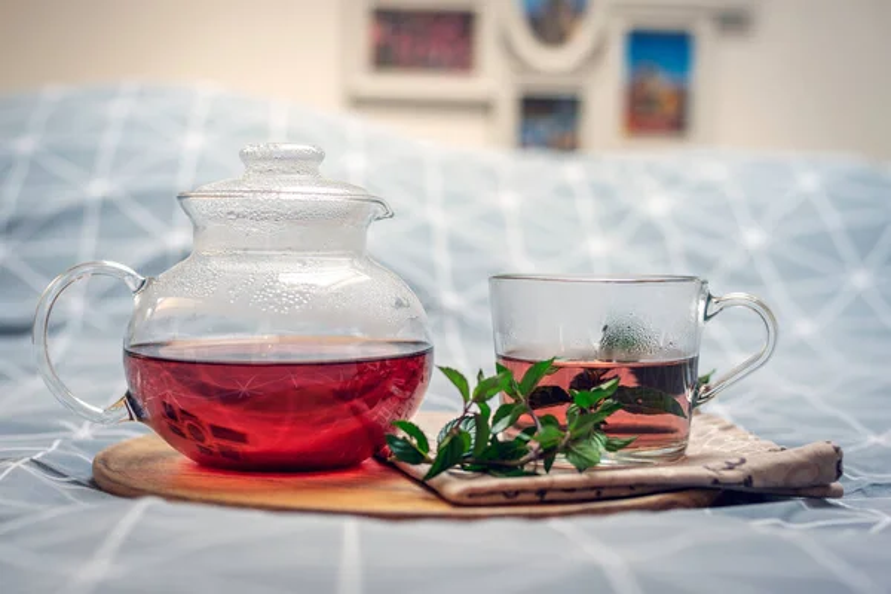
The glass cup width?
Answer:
Approximately 114 mm.
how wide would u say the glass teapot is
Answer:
Approximately 162 mm.
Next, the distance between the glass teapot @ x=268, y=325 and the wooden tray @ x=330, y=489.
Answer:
Approximately 82 mm.
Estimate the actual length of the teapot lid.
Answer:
Approximately 95 mm.
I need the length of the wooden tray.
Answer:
Approximately 260 mm.
